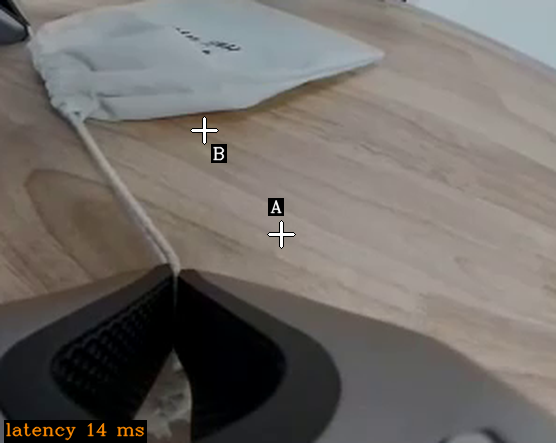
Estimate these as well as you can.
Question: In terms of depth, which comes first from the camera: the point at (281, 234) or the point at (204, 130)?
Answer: The point at (281, 234).

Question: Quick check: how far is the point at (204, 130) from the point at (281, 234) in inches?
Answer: 3.3 inches.

